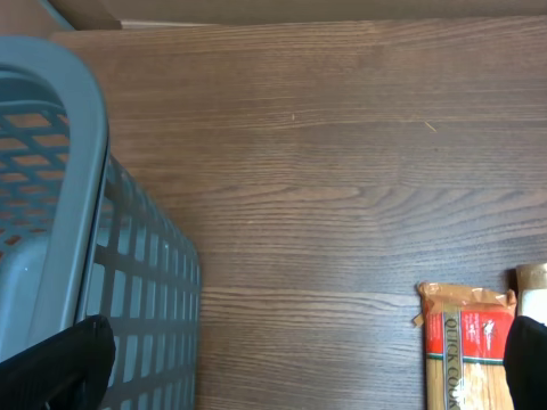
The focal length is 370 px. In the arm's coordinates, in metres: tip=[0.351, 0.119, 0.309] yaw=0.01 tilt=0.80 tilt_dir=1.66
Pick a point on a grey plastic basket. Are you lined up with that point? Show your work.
Grey plastic basket: at (63, 249)
Going straight down, the gripper lands at: (326, 338)
Error right in the picture ≈ -0.100 m
Error up in the picture ≈ 0.033 m
Picture right, in the arm's axes = (cos(yaw), sin(yaw)) = (cos(0.01), sin(0.01)) = (1.000, 0.010)
Picture up, in the arm's axes = (-sin(yaw), cos(yaw)) = (-0.010, 1.000)
Move = error right × picture right + error up × picture up = -0.100 × (1.000, 0.010) + 0.033 × (-0.010, 1.000) = (-0.100, 0.032) m
Goal = tip + move = (0.351, 0.119) + (-0.100, 0.032) = (0.251, 0.151) m
Length of the move = √((-0.100)² + 0.032²) = 0.105 m
Lined up (within 0.02 m)? 0.105 ≥ 0.02, so no
